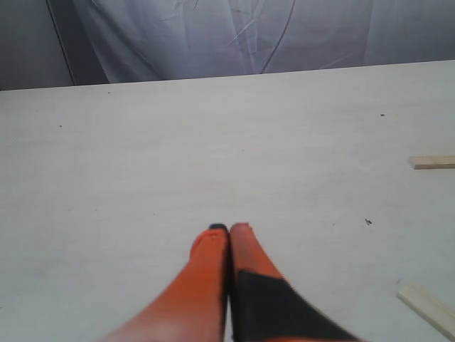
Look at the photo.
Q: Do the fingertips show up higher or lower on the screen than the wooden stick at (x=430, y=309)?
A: higher
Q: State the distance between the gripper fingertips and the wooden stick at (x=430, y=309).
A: 23.4cm
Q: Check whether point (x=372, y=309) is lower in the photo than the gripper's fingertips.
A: yes
